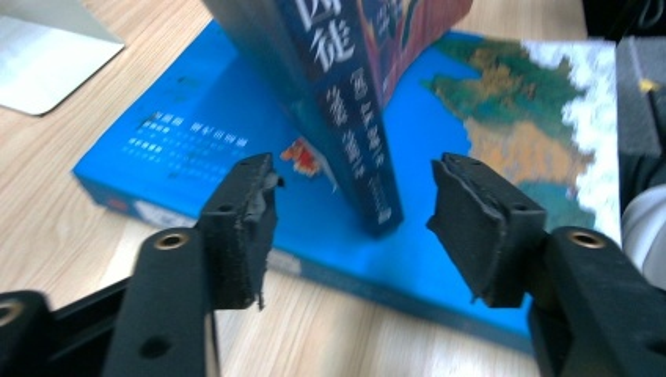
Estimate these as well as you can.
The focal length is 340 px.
[request] How far is the blue book at <197, 134> from where the picture was taken? Tell me briefly.
[reply] Depth: 17.3 cm.
[request] Which is the more distant of point <190, 313> and point <117, 80>? Tell me briefly.
[reply] Farther: point <117, 80>
[request] Need depth of point <38, 269> from the camera. Tell me briefly.
[reply] Depth: 16.8 cm.
[request] Point <537, 24> or point <41, 241>: which one is nearer the camera? Tell me briefly.
[reply] Point <41, 241>, by the look of it.
[request] how far is it point <537, 24> to point <71, 270>
Tell me briefly.
[reply] Estimated: 36.3 cm.
[request] How far away from the viewer does point <71, 270> sit? Answer in a sentence.
[reply] It's about 16.8 cm away.
[request] Quick one: depth of point <140, 104>? Tell me briefly.
[reply] Looks like 18.5 cm.
